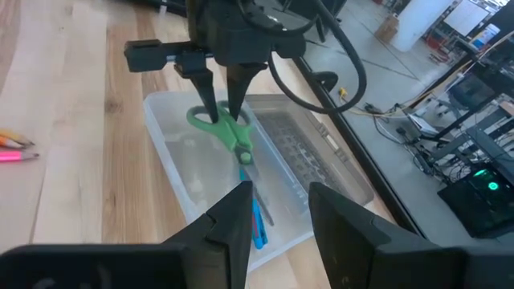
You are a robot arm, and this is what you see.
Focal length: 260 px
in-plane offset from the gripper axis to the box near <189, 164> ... left: 9.0 cm / down: 6.7 cm
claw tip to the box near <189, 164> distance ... 20.9 cm
